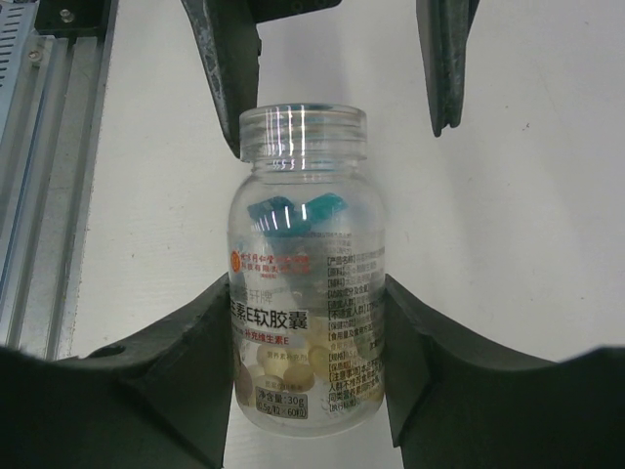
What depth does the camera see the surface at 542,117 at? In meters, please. 0.371 meters
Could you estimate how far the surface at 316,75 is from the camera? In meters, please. 0.385 meters
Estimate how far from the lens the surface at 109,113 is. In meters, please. 0.361 meters
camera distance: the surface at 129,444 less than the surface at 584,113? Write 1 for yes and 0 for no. 1
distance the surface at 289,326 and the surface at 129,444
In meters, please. 0.049 meters
